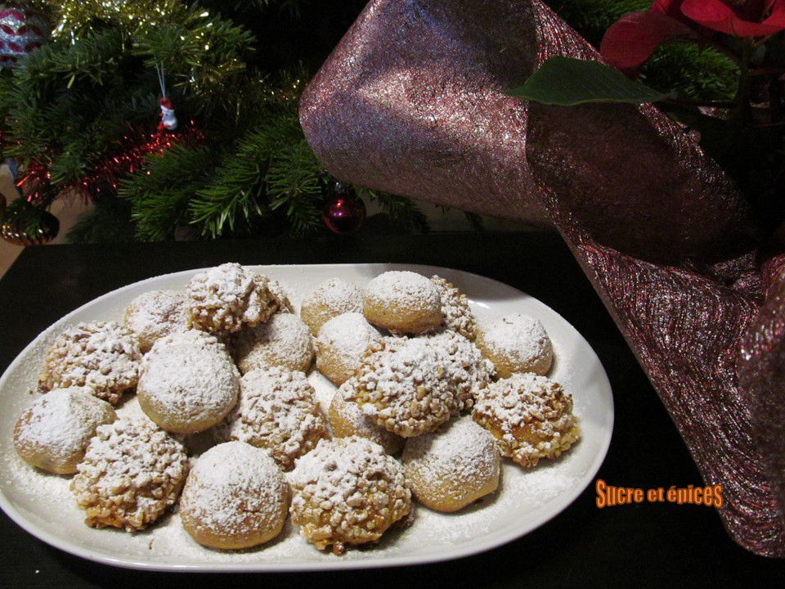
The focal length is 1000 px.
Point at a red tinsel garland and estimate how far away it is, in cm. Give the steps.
Position in the image: (108, 165)
Endpoints: (24, 193), (201, 132)
Size in pixels = √((201 − 24)² + (193 − 132)²) = 187 px
True size ≈ 19.0 cm
Distance from the camera = focal length × true size ÷ size in pixels = 1000 × 19.0 ÷ 187 = 101.6 cm
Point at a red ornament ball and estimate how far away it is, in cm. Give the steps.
Position in the image: (343, 211)
Endpoints: (343, 187), (343, 234)
Size in pixels = 234 − 187 = 47 px
True size ≈ 4.5 cm
Distance from the camera = focal length × true size ÷ size in pixels = 1000 × 4.5 ÷ 47 = 95.7 cm
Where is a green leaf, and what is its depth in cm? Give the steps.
Position in the image: (582, 85)
Endpoints: (510, 90), (666, 95)
Size in pixels = √((666 − 510)² + (95 − 90)²) = 156 px
True size ≈ 8.5 cm
Distance from the camera = focal length × true size ÷ size in pixels = 1000 × 8.5 ÷ 156 = 54.5 cm
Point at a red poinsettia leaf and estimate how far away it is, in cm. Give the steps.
Position in the image: (639, 38)
Endpoints: (601, 52), (683, 23)
Size in pixels = √((683 − 601)² + (52 − 23)²) = 87 px
True size ≈ 5.1 cm
Distance from the camera = focal length × true size ÷ size in pixels = 1000 × 5.1 ÷ 87 = 58.6 cm
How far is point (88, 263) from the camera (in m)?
1.00
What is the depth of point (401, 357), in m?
0.72
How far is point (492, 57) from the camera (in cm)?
69.3
